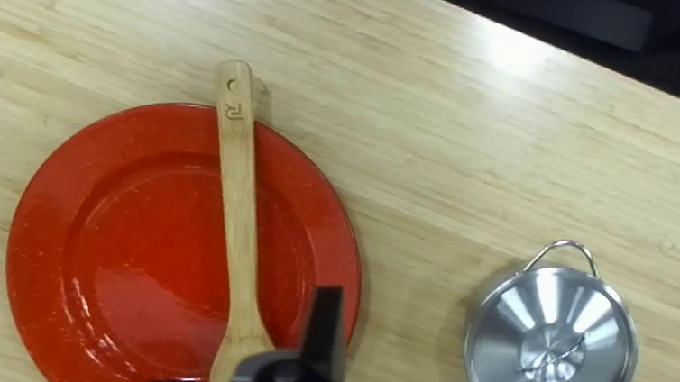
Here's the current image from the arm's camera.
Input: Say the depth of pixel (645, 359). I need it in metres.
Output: 0.495 metres
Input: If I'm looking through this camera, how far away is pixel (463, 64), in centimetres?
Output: 48.1 centimetres
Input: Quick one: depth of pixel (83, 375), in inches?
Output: 20.4 inches
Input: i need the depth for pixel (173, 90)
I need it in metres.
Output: 0.501 metres
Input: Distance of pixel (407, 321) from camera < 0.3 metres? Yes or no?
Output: No
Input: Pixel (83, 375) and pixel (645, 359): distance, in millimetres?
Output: 435 millimetres
